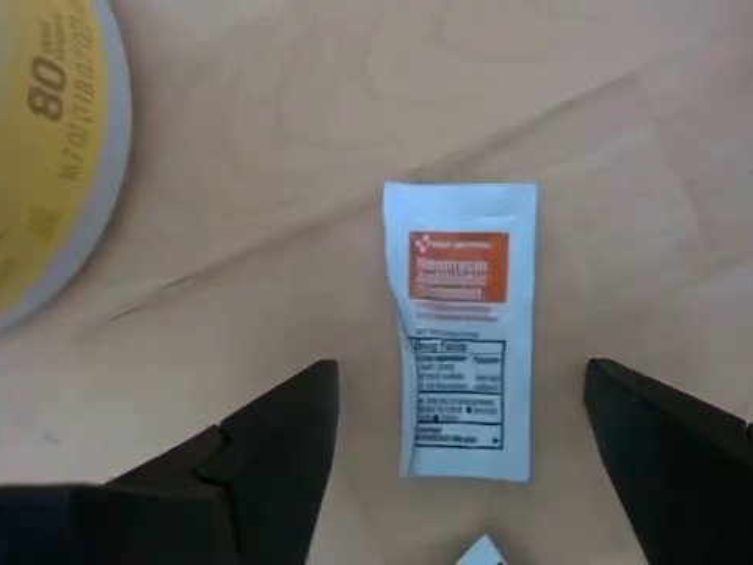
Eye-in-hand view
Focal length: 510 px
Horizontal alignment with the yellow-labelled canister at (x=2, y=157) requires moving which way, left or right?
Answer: Pretty sure it's left.
